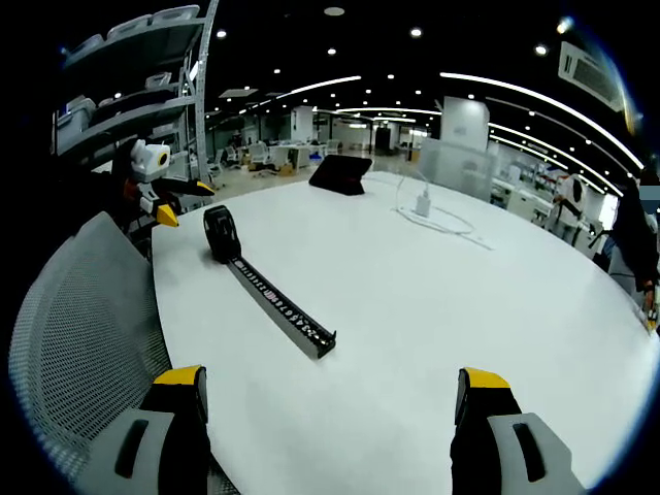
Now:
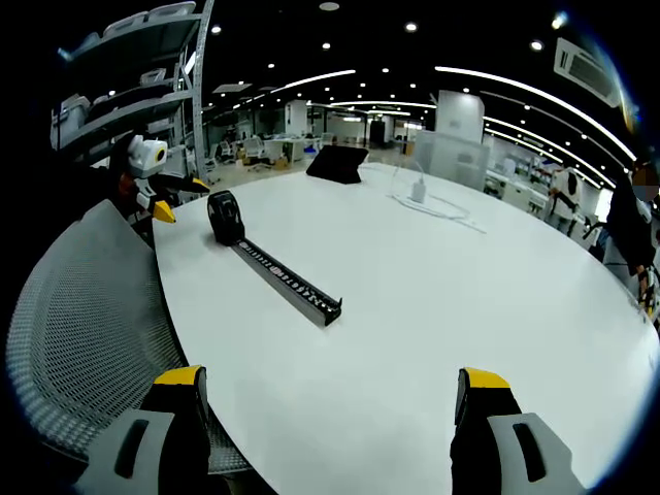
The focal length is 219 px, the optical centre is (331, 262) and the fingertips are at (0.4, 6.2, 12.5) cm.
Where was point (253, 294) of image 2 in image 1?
[246, 319]
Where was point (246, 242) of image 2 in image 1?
[242, 261]
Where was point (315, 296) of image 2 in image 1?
[308, 326]
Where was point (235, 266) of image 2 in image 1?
[230, 286]
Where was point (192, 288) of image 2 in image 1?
[187, 306]
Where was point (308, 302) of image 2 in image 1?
[301, 333]
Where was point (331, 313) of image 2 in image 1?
[325, 345]
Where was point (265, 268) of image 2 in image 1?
[259, 292]
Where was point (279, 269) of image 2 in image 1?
[274, 294]
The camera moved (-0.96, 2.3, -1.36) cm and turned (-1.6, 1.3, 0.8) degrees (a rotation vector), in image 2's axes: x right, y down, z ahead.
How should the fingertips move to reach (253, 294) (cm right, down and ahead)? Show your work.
In image 1: (246, 319)
Lens distortion: too large to triangulate
Depth by eye ≈ 24.8 cm
Right of the camera ≈ -9.4 cm
Down from the camera ≈ 3.8 cm
Offset = (right, down, depth) − fingertips = (-9.4, 3.8, 24.8) − (0.4, 6.2, 12.5) = (-9.8, -2.4, 12.3) cm
Between the fingers? no
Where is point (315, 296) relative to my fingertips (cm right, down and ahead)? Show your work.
In image 1: (308, 326)
Lens distortion: too large to triangulate
Depth by eye ≈ 23.3 cm
Right of the camera = (x − centre x) × depth / focal length = (315 − 331) × 23.3 / 219 = -1.7 cm
Down from the camera = (y − centre y) × depth / focal length = (296 − 262) × 23.3 / 219 = 3.6 cm
Offset = (right, down, depth) − fingertips = (-1.7, 3.6, 23.3) − (0.4, 6.2, 12.5) = (-2.1, -2.6, 10.8) cm
Between the fingers? no
